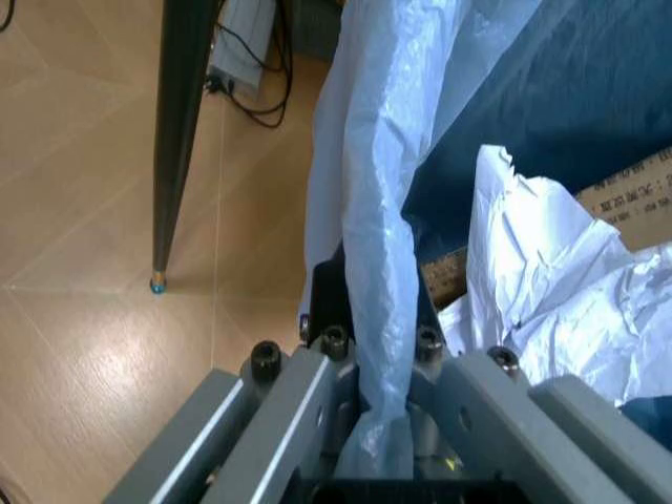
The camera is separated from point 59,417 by 636mm.
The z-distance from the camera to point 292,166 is 952mm.
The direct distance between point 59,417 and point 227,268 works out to 381mm.
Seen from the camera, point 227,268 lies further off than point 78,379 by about 162mm.
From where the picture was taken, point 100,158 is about 765mm away.
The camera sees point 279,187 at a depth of 923mm.
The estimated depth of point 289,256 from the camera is 890mm.
